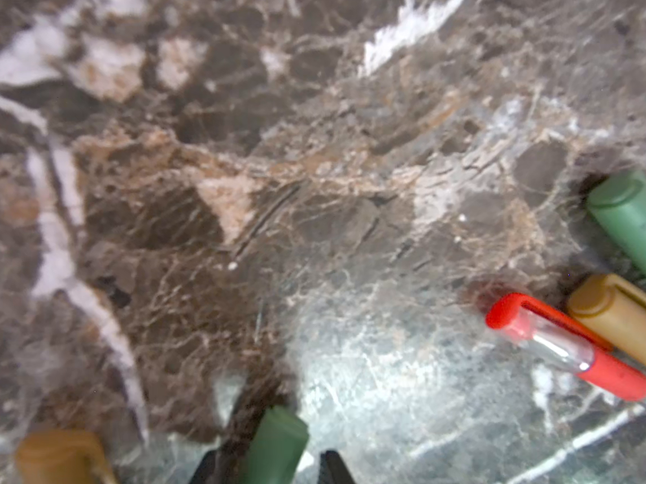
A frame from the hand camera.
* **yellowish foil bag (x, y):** Not in this picture.
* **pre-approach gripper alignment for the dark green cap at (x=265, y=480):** Left: 0.2 centimeters, down: 0.1 centimeters.
